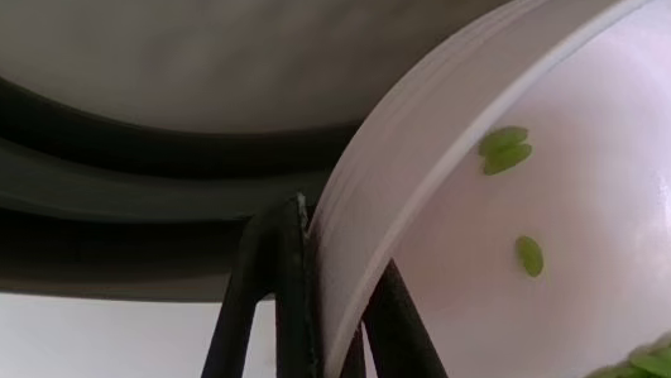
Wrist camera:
I wonder if the spot at <609, 339> is further away from the camera than the spot at <583, 95>. Answer in JSON. Answer: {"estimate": true}
Looking at this photo, what's the depth of the spot at <556, 231> in millimetres? Answer in JSON. Answer: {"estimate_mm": 175}
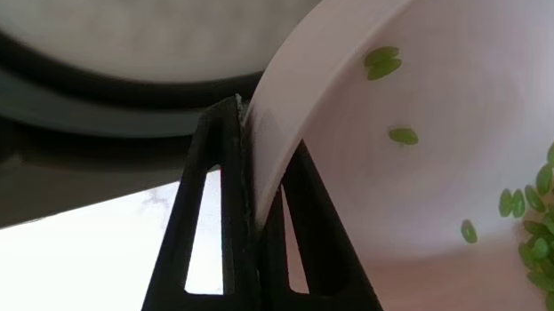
Looking at this photo, what's the depth of the pale pink bowl seen at <502, 84> in millimetres? Answer in JSON. Answer: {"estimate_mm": 175}
